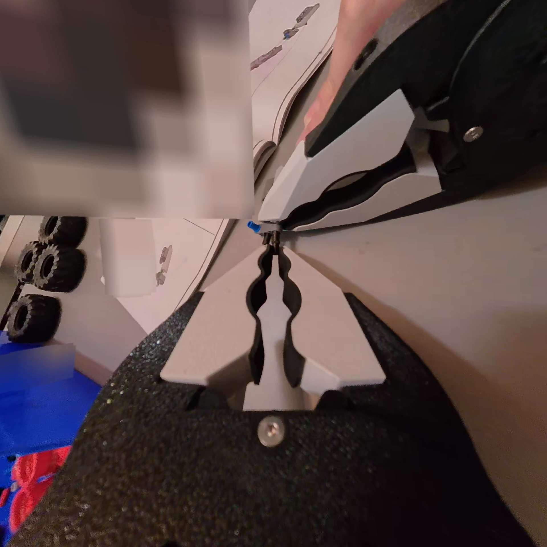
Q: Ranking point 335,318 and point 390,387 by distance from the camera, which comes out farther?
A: point 335,318
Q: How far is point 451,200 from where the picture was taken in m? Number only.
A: 0.123
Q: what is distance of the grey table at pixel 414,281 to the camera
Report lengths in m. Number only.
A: 0.129
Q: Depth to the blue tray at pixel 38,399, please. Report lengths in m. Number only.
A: 0.162
